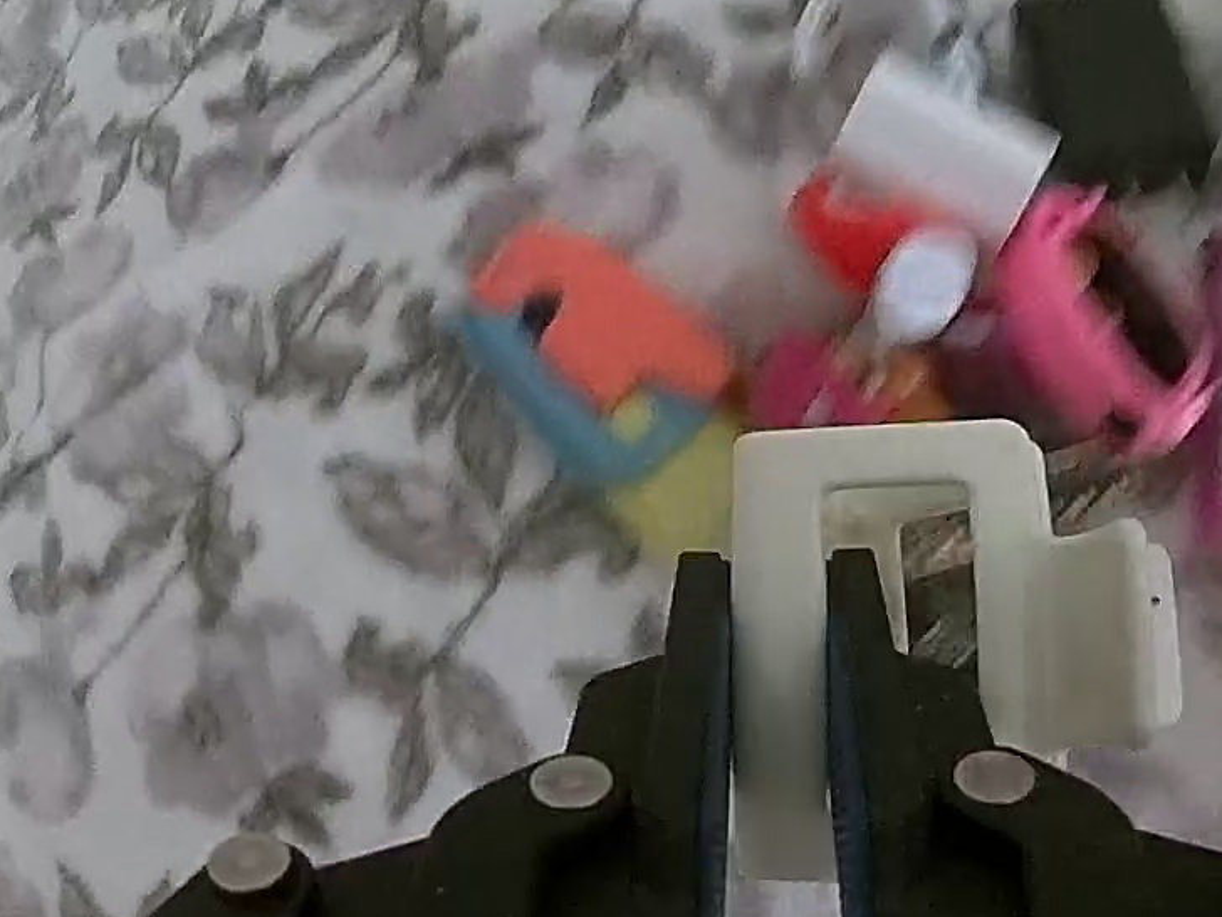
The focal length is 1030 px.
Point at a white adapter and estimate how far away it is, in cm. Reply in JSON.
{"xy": [944, 157], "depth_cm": 21.3}
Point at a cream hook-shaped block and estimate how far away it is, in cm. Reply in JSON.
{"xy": [935, 560], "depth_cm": 11.3}
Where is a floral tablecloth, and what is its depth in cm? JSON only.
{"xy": [130, 207], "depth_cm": 34.0}
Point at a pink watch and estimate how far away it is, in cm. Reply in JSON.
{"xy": [1095, 350], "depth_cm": 19.7}
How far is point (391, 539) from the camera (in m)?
0.254
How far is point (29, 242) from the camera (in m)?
0.347
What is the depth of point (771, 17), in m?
0.305
